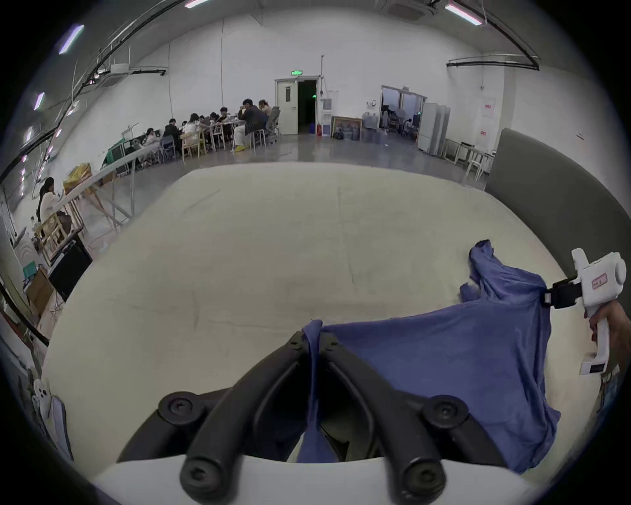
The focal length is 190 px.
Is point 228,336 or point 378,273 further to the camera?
point 378,273

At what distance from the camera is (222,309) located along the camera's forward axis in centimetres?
27.1

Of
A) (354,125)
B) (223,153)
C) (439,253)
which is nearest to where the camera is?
(439,253)

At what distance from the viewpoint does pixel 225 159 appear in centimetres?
328.7

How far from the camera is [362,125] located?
5059mm

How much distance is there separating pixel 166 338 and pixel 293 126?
23.693ft

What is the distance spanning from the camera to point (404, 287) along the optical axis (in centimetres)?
31.2

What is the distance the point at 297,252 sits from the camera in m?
0.374

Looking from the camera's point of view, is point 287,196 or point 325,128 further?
point 325,128

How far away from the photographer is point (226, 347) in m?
0.225

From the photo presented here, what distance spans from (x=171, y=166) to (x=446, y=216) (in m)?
5.350

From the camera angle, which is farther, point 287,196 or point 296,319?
point 287,196

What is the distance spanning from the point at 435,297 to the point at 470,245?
0.896 feet

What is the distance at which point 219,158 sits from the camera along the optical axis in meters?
3.341

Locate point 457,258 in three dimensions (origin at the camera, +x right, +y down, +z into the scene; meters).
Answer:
(0.346, 0.013, 0.370)

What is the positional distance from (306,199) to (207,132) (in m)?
5.400

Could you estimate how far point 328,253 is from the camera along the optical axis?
14.79 inches

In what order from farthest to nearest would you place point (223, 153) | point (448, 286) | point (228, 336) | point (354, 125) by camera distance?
point (354, 125) → point (223, 153) → point (448, 286) → point (228, 336)

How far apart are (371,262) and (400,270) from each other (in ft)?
0.197

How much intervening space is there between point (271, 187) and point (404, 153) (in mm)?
5401

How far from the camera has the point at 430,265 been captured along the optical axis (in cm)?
35.3

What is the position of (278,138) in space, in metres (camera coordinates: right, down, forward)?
(-1.151, -3.615, 5.090)

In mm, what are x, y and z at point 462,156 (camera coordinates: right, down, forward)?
(5782, -3839, 5203)
